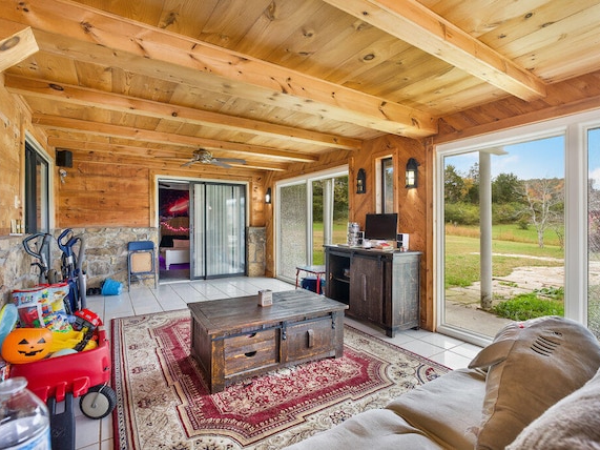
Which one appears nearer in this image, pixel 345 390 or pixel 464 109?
pixel 345 390

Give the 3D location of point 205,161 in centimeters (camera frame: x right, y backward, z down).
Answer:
(-147, -501, -99)

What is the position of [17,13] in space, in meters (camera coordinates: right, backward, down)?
(-1.50, -1.75, -1.13)

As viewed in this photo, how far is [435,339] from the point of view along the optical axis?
3.52m

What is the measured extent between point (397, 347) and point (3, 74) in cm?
438

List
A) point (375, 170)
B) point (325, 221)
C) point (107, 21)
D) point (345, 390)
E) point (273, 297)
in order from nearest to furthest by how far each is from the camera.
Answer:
1. point (107, 21)
2. point (345, 390)
3. point (273, 297)
4. point (375, 170)
5. point (325, 221)

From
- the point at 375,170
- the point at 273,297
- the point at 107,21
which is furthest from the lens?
the point at 375,170

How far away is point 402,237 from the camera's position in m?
3.89

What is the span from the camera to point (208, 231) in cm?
733

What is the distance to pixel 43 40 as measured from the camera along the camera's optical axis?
193 centimetres

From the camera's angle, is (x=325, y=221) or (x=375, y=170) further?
(x=325, y=221)

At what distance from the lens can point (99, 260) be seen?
610 cm

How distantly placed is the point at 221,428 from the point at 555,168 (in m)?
3.50

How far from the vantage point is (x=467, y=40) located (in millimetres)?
2021

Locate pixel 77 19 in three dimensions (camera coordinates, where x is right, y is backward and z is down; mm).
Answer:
(-1255, -1847, -1161)

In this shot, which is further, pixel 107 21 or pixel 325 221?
pixel 325 221

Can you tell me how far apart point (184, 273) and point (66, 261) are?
14.1 feet

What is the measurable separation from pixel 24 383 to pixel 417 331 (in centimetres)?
363

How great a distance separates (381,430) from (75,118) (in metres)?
4.74

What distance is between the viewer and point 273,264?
24.4 ft

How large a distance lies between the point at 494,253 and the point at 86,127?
5195 millimetres

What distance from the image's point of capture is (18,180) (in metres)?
3.21

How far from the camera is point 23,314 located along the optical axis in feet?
8.05
